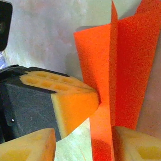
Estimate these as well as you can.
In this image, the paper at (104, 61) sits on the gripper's right.
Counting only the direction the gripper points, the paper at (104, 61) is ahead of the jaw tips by 1.9in.
